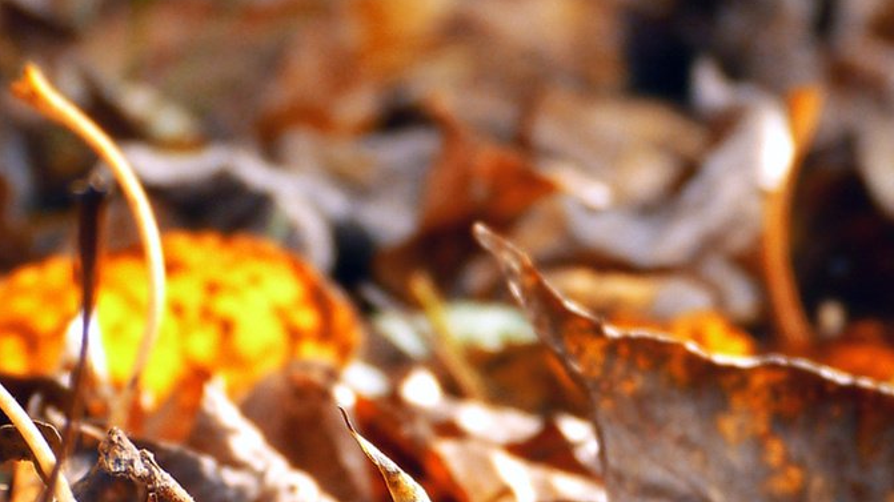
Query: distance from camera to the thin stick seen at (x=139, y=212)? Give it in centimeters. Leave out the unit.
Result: 28
